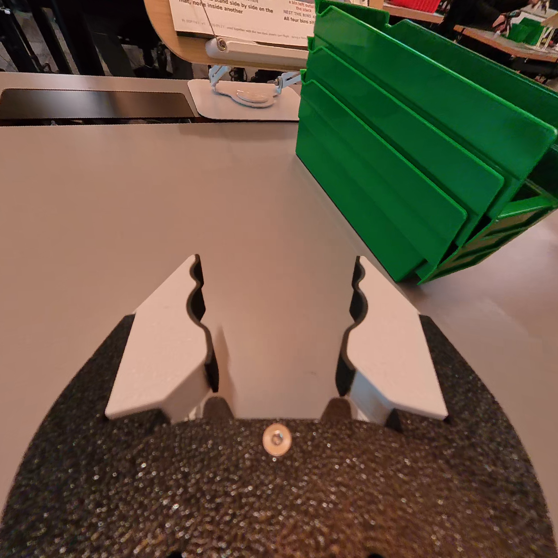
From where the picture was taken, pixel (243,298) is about 8.6 inches away.
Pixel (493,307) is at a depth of 10.2 inches.
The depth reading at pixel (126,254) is 8.8 inches.
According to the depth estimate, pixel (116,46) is 53.0 inches from the camera.
